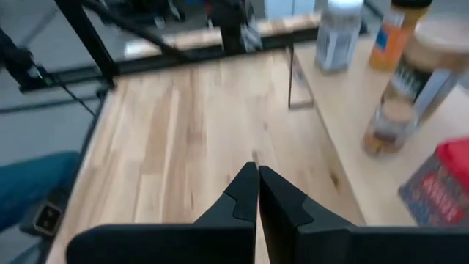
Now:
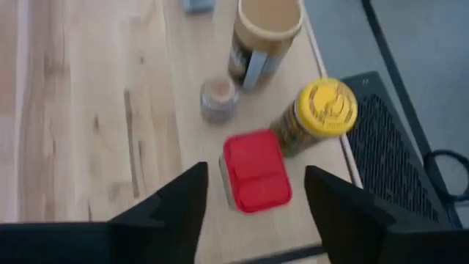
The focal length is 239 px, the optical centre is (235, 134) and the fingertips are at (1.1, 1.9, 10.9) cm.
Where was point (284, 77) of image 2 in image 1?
[446, 116]
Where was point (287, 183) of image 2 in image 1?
out of view
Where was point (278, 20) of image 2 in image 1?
[464, 34]
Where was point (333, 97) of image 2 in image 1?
out of view
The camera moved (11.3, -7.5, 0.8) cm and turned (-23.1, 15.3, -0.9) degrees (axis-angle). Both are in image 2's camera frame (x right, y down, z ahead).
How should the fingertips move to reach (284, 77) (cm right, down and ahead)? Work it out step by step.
Same point in image 1: (446, 116)
Lens distortion: small
Without the rotation = (446, 116) rotated by (23.1, -15.3, 0.9) degrees = (368, 26)
Disparity in x = 368 − 284 = 84 px
Pixels from centre = 368 − 235 = 133 px
Depth = (focal length × move right − pixels from centre × move ahead) ÷ disparity = (239 × 11.3 − 133 × 0.8) ÷ 84 = (2700.7 − 106.4) ÷ 84 = 2594.3 ÷ 84 = 30.9 cm
Right of the camera = (x − centre x) × depth ÷ focal length = (284 − 235) × 30.9 ÷ 239 = 6.3 cm
Down from the camera = (y − centre y) × depth ÷ focal length = (77 − 134) × 30.9 ÷ 239 = -7.4 cm
From the fingertips = (right, down, depth) − fingertips = (6.3, -7.4, 30.9) − (1.1, 1.9, 10.9) = (5.2, -9.3, 20.0) cm
If I closed now, would that point be between the fingertips? no
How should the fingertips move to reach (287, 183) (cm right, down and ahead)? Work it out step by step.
Same point in image 1: out of view, so can't triangulate
Depth by eye ≈ 19.4 cm
Right of the camera = (x − centre x) × depth ÷ focal length = (287 − 235) × 19.4 ÷ 239 = 4.2 cm
Down from the camera = (y − centre y) × depth ÷ focal length = (183 − 134) × 19.4 ÷ 239 = 4.0 cm
From the fingertips = (right, down, depth) − fingertips = (4.2, 4.0, 19.4) − (1.1, 1.9, 10.9) = (3.1, 2.1, 8.5) cm
If I closed now, would that point be between the fingertips? no
